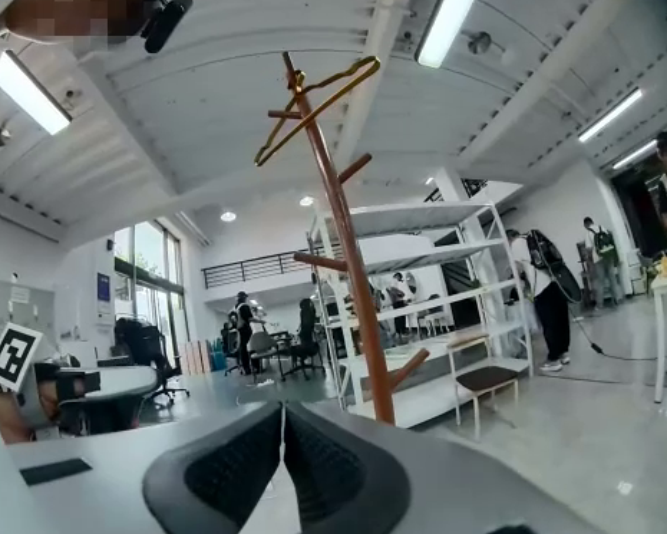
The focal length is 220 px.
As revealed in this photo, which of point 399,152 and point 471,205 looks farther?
point 399,152

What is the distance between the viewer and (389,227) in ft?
7.682

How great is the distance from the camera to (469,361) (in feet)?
7.854

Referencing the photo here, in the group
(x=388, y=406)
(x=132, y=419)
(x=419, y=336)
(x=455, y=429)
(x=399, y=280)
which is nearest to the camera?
(x=132, y=419)

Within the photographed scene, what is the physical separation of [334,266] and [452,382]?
92.84 inches

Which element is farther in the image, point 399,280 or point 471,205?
point 399,280

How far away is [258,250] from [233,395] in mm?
3939

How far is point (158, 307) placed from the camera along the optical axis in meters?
4.236

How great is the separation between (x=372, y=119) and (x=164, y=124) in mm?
2026

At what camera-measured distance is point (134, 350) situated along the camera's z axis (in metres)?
2.361

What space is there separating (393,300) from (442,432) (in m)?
3.673

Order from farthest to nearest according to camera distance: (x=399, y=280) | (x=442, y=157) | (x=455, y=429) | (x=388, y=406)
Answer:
(x=399, y=280)
(x=442, y=157)
(x=455, y=429)
(x=388, y=406)

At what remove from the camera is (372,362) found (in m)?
0.349

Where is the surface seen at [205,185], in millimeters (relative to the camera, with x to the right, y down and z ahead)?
(-1421, -985, 2169)

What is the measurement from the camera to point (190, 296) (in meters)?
4.695

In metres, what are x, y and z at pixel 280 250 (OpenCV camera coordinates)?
(-1.410, -0.464, 5.690)

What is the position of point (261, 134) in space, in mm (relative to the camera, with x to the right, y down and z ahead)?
(-664, -1362, 1961)

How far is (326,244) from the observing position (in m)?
1.654

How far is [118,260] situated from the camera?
304.6 centimetres

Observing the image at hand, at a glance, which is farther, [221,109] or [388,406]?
[221,109]

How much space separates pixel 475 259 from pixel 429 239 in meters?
2.459

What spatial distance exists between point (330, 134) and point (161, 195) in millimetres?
2034

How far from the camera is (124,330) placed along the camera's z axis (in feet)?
8.018
